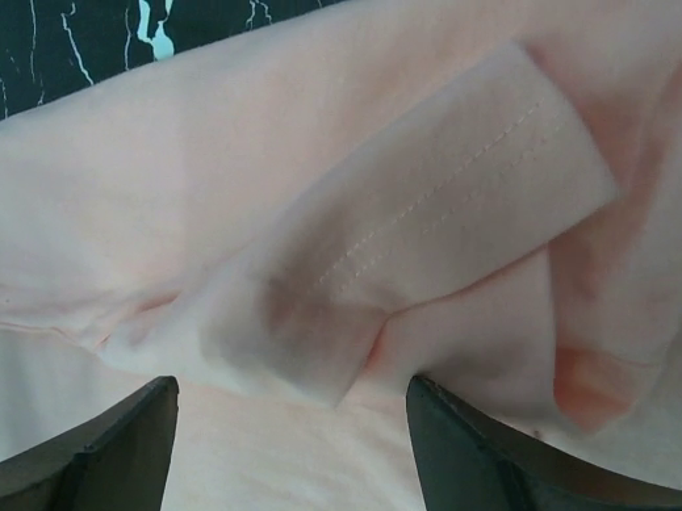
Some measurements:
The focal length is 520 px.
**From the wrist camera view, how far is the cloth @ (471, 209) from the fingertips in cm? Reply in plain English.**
Around 6.9 centimetres to the cloth @ (471, 209).

